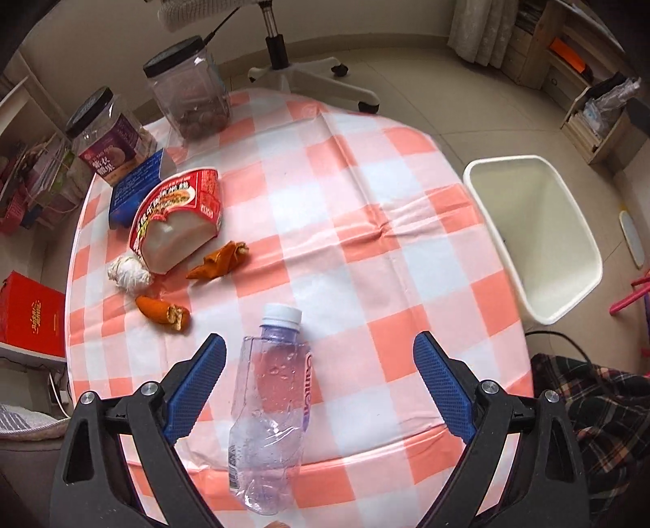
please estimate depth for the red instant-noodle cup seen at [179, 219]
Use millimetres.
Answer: I'd estimate 216 millimetres.
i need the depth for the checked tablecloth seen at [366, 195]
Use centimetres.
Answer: About 25.7 centimetres from the camera.
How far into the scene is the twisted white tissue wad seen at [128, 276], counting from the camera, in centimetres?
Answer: The depth is 22.8 centimetres.
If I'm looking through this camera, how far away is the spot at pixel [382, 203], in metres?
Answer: Close to 0.252 metres.
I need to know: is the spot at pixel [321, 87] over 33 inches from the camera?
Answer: no
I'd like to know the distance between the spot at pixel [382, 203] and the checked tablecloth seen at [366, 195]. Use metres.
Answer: My estimate is 0.019 metres.
